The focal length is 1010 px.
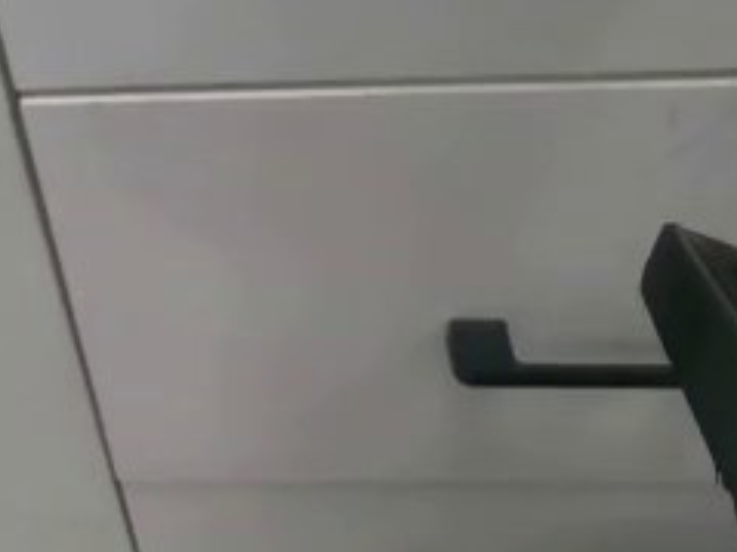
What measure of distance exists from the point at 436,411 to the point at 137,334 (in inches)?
4.60

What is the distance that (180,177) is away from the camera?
29.8 centimetres

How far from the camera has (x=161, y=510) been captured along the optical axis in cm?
43.6

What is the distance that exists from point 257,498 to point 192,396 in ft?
0.24

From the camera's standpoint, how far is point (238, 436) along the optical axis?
396mm

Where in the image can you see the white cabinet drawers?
[581,269]

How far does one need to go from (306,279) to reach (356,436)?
0.09m

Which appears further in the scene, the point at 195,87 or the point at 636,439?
the point at 636,439

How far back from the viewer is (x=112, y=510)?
445 mm

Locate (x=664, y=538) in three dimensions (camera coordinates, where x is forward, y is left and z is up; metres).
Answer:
(0.464, -0.127, -0.115)

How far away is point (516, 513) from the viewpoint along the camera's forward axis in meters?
0.45

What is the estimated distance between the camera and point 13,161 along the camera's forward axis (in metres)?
0.29

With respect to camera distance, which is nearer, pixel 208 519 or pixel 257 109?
pixel 257 109

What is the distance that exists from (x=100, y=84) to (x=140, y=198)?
4.2cm

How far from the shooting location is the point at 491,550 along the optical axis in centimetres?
46.8

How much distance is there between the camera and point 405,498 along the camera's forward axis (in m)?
0.43

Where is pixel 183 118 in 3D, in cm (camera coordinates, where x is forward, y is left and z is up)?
(28.3, 5.3, 4.5)

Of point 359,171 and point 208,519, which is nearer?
point 359,171
